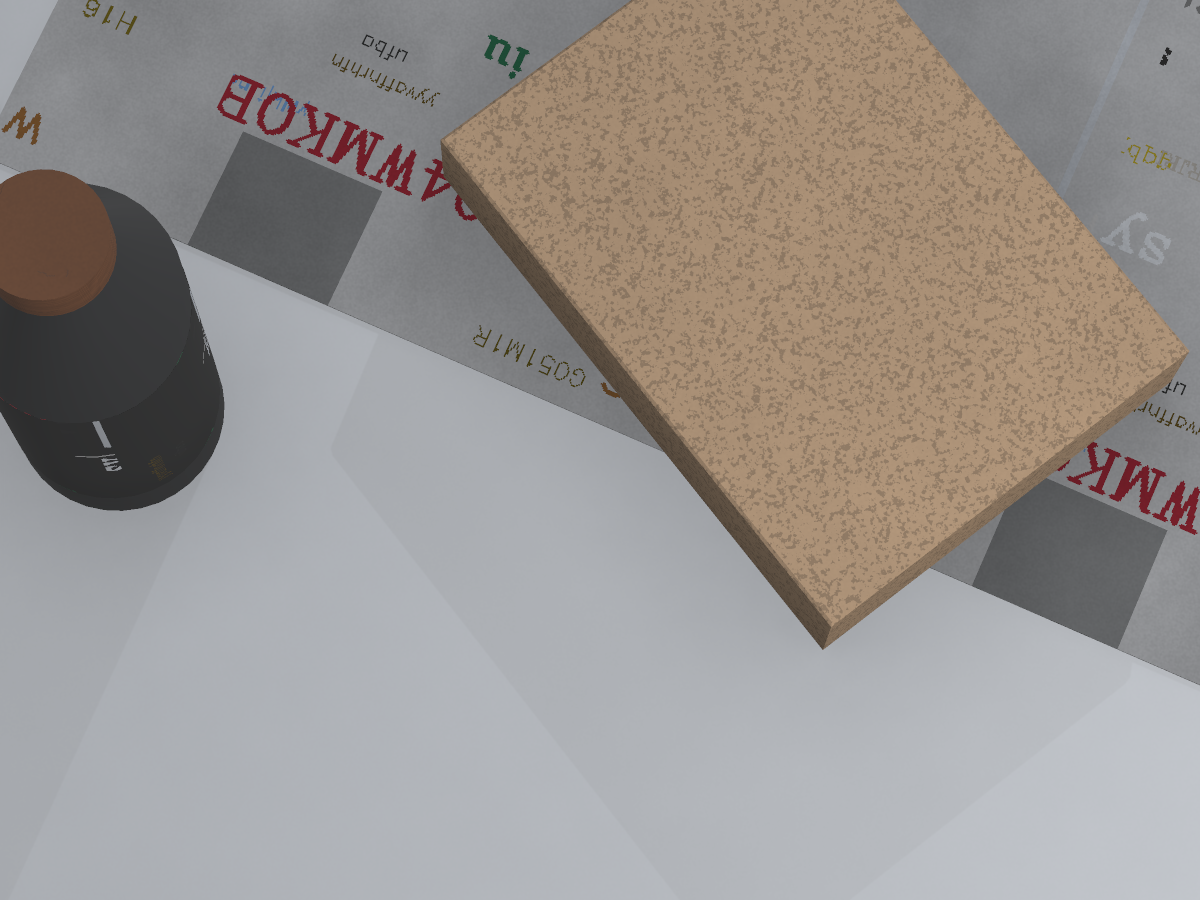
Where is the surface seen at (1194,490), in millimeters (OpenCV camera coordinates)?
(153, 10, 1003)

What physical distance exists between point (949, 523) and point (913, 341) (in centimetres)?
4.8

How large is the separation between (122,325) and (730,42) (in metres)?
0.198

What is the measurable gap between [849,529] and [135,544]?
184 millimetres

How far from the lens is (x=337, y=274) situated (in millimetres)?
1014

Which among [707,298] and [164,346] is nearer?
[164,346]

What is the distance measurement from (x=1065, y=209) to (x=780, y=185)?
7.3 cm

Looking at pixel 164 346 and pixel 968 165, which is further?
pixel 968 165

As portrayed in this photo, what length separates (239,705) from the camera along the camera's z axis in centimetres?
98.8

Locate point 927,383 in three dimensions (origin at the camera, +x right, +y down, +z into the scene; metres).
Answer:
(0.082, -0.017, 0.975)

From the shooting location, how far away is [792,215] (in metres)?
0.985

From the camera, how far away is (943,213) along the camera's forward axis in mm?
986

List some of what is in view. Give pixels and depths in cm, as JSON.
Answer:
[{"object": "box", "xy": [812, 279], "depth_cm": 98.1}]

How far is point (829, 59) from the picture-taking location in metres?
0.995

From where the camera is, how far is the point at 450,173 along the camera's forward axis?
39.70 inches

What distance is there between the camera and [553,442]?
1005mm

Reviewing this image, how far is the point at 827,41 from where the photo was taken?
99.6cm
